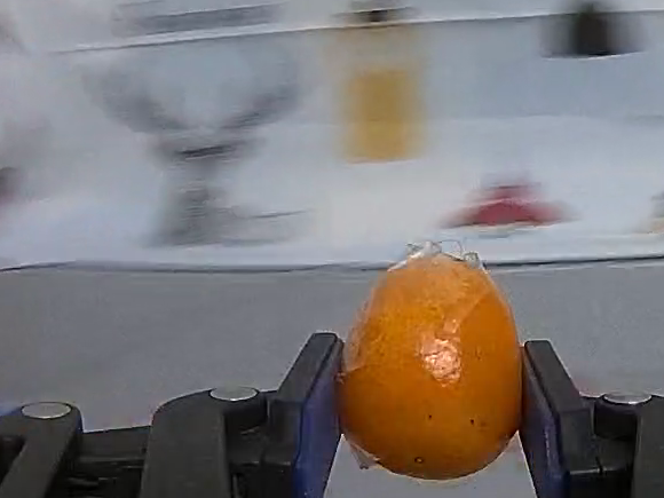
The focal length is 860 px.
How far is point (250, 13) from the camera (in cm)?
67.9
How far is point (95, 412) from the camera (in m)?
0.458
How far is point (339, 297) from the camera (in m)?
0.553
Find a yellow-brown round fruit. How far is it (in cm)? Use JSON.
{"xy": [432, 394], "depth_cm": 12.4}
